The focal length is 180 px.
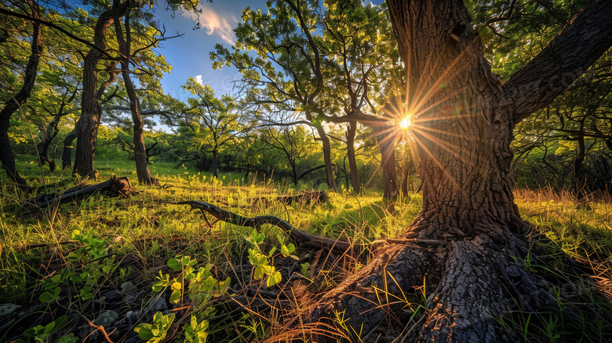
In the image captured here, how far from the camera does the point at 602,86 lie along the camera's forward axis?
4.23 m

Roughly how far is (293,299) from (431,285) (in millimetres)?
1012

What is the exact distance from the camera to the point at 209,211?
2.31 m

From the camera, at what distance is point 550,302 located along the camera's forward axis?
1012 millimetres

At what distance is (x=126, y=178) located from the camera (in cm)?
446

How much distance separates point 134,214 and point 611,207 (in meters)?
7.97

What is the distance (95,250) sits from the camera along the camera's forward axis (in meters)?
1.34

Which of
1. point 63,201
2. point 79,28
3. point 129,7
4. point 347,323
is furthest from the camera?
point 79,28

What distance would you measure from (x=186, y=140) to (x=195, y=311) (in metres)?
28.2

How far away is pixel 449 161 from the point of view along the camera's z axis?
5.67 feet

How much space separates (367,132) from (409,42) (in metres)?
9.55

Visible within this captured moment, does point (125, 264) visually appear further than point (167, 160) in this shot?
No

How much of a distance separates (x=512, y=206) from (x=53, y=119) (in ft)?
66.6

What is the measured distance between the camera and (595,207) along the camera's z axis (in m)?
3.10

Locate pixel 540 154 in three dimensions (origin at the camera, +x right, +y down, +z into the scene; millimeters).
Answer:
(18694, -1373, 14164)

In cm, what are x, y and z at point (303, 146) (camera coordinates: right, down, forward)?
(-27, -244, 1730)

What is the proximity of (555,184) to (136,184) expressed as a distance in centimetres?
1453

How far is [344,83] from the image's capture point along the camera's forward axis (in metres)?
7.61

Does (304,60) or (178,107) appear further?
(178,107)

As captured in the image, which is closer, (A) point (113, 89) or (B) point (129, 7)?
(B) point (129, 7)

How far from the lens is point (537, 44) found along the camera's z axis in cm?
523

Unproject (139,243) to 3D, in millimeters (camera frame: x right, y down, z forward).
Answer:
(-1889, 818, 2018)

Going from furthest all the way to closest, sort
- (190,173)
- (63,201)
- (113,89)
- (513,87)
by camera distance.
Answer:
(190,173), (113,89), (63,201), (513,87)
